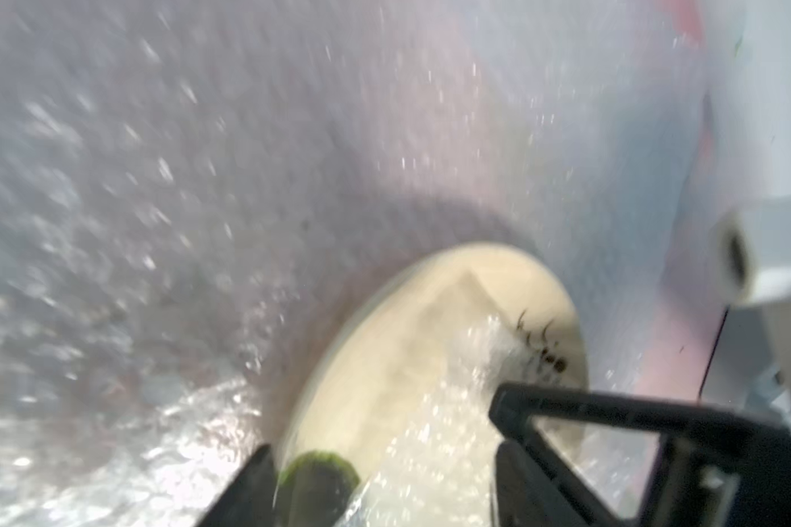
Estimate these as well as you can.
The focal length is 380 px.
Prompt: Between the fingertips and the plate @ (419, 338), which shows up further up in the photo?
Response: the plate @ (419, 338)

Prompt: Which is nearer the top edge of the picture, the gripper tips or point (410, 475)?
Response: the gripper tips

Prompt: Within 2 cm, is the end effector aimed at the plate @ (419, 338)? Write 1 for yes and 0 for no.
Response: 1

